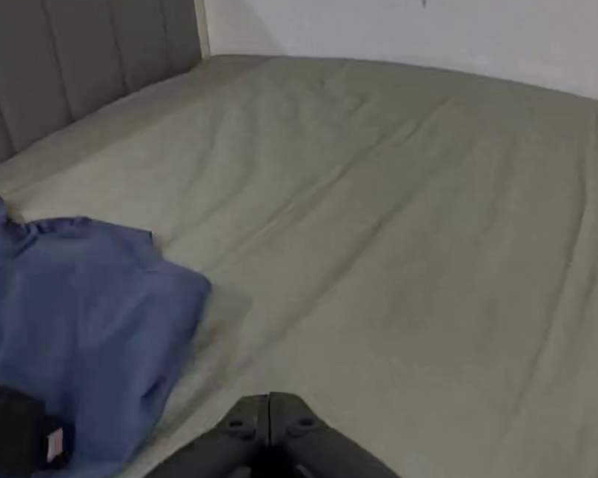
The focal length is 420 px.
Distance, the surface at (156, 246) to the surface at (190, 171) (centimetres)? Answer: 15.6
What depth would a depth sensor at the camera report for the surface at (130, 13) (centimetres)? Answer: 80.3
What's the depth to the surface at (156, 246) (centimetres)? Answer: 40.3
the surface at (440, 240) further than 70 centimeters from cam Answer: Nope
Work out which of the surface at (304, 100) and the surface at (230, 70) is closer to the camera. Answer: surface at (304, 100)
